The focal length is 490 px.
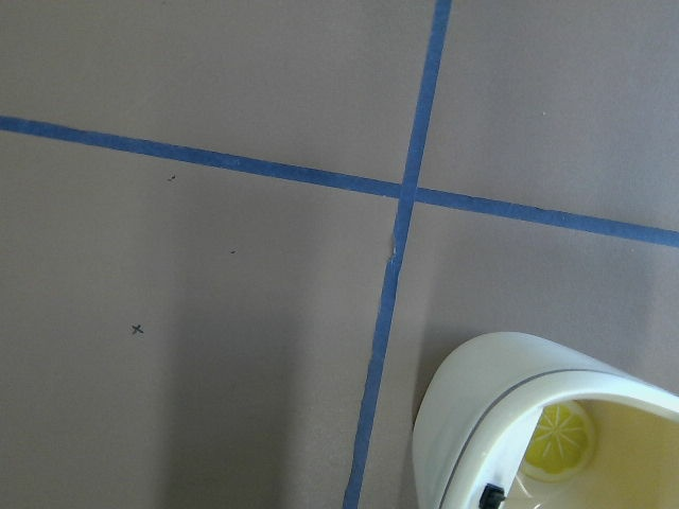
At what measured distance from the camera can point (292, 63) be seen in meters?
0.33

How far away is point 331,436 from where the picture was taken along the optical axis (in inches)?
13.36

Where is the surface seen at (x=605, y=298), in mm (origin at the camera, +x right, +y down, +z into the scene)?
(178, 31, 330)

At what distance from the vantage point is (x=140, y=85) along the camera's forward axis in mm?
332

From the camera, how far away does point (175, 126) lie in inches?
13.10

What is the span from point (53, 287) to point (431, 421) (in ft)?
0.88

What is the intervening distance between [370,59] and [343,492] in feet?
0.97

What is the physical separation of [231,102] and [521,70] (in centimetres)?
19.4

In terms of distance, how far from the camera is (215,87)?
0.33 m

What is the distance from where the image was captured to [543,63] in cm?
32.4

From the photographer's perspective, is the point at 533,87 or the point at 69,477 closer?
the point at 533,87

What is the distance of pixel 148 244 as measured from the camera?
0.34 meters

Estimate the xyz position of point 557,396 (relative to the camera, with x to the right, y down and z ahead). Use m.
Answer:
(0.087, 0.058, 0.198)

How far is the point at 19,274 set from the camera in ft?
1.12

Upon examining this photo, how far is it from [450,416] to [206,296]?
0.591ft

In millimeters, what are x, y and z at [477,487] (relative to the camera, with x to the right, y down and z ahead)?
(57, 97, 202)

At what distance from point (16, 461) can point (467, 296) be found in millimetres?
338

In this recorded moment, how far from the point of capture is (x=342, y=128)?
0.33 meters

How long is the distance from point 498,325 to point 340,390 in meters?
0.12
